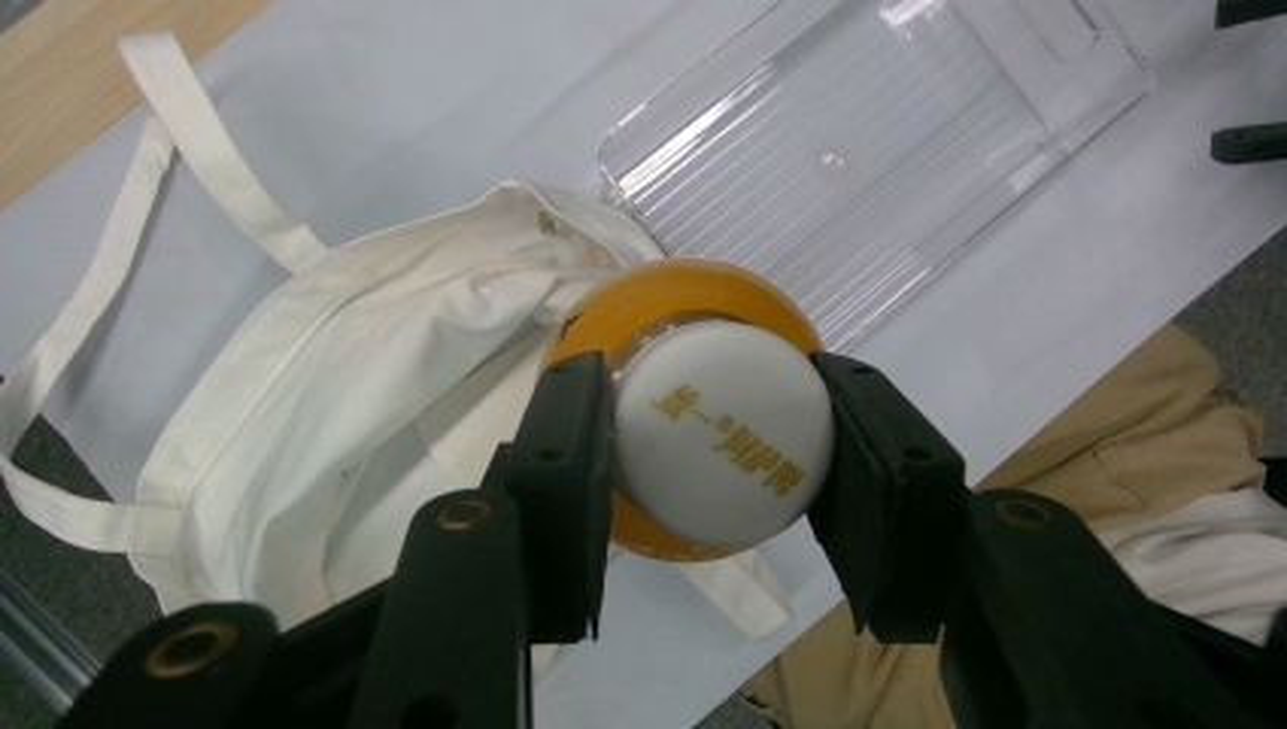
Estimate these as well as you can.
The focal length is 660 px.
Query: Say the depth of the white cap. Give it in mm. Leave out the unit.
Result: 90
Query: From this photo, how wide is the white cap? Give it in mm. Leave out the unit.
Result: 29
